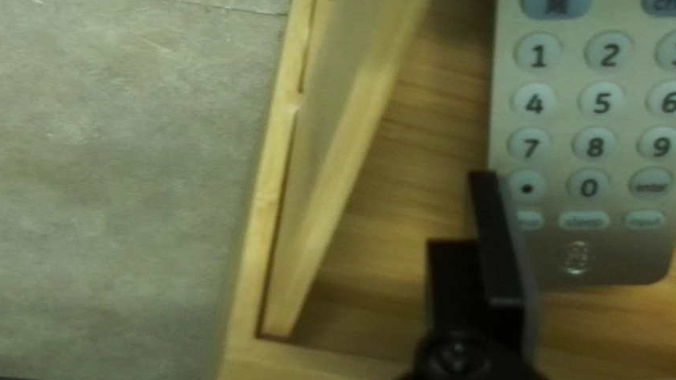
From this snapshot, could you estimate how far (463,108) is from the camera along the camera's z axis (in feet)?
0.685

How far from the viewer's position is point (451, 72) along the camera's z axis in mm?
203

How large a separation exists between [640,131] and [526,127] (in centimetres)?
2.5

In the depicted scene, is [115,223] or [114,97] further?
[115,223]

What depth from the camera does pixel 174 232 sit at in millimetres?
417

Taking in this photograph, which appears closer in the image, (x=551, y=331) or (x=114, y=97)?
(x=551, y=331)

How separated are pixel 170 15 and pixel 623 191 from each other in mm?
188

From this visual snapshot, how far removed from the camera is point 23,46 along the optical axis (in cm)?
33.5

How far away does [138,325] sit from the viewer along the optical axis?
19.06 inches

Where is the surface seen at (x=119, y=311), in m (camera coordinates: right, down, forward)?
(-0.119, 0.066, 0.475)

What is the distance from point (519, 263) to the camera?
11.8cm

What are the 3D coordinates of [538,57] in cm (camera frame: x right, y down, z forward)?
(4.2, -2.7, 17.4)

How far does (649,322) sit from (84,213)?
0.875 ft

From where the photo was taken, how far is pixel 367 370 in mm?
187

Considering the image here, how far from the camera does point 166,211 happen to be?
40.5 cm

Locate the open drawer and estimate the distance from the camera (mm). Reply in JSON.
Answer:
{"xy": [389, 30], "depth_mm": 130}

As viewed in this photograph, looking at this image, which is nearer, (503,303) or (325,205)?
(503,303)
